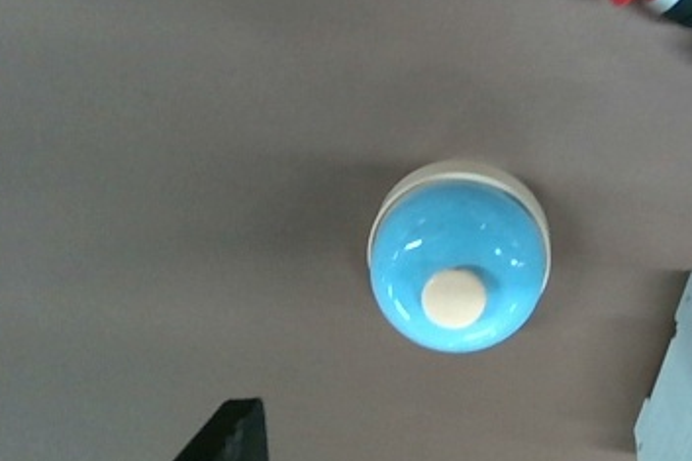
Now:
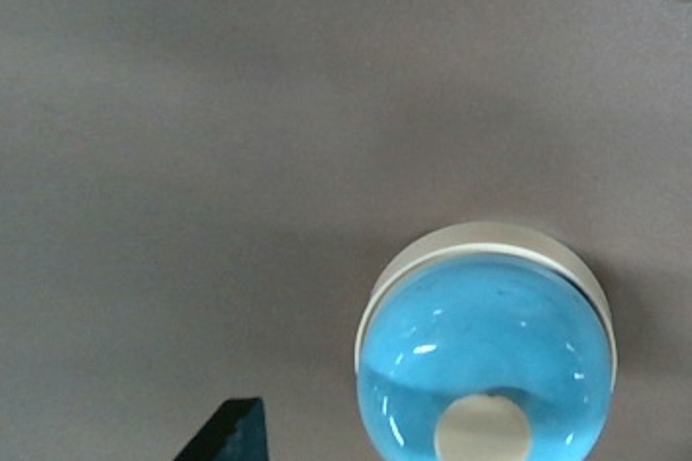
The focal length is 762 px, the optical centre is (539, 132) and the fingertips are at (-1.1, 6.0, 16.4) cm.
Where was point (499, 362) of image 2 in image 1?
[464, 249]
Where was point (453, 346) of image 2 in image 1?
[433, 240]
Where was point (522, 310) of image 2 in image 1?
[481, 217]
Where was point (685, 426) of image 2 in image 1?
[606, 302]
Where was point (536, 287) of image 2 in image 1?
[491, 202]
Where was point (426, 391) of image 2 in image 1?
[414, 270]
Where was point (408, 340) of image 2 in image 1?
[403, 236]
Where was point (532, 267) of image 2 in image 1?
[488, 189]
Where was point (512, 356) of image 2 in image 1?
[474, 245]
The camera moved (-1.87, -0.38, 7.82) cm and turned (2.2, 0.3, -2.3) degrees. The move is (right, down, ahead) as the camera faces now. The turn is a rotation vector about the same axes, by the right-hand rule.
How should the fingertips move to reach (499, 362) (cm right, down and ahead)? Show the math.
Match in image 1: (464, 249)
Lens distortion: small
Without the rotation = (464, 249) rotated by (-2.2, -0.3, 2.3) degrees = (454, 276)
Parallax in y = 276 - 362 = -86 px
Pixels from centre = 276 - 132 = 144 px
Depth = (focal length * move down - pixels from centre * move ahead) / parallax = (762 * (-0.38) - 144 * 7.82) / (-86) = (-289.56 - 1126.08) / (-86) = -1415.64 / (-86) = 16.5 cm
Right of the camera = (x - centre x) * depth / focal length = (499 - 539) * 16.5 / 762 = -0.9 cm
Down from the camera = (y - centre y) * depth / focal length = (362 - 132) * 16.5 / 762 = 5.0 cm
From the fingertips = (right, down, depth) - fingertips = (-0.9, 5.0, 16.5) - (-1.1, 6.0, 16.4) = (0.2, -1.0, 0.1) cm
Would closing now pinch that exact spot? yes
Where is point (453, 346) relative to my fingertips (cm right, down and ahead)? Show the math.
Match in image 1: (433, 240)
Lens distortion: small
Without the rotation = (433, 240) rotated by (-2.2, -0.3, 2.3) degrees = (423, 266)
Parallax in y = 266 - 346 = -80 px
Pixels from centre = 266 - 132 = 134 px
Depth = (focal length * move down - pixels from centre * move ahead) / parallax = (762 * (-0.38) - 134 * 7.82) / (-80) = (-289.56 - 1047.88) / (-80) = -1337.44 / (-80) = 16.7 cm
Right of the camera = (x - centre x) * depth / focal length = (453 - 539) * 16.7 / 762 = -1.9 cm
Down from the camera = (y - centre y) * depth / focal length = (346 - 132) * 16.7 / 762 = 4.7 cm
From the fingertips = (right, down, depth) - fingertips = (-1.9, 4.7, 16.7) - (-1.1, 6.0, 16.4) = (-0.8, -1.3, 0.3) cm
Would closing now pinch that exact spot? maybe
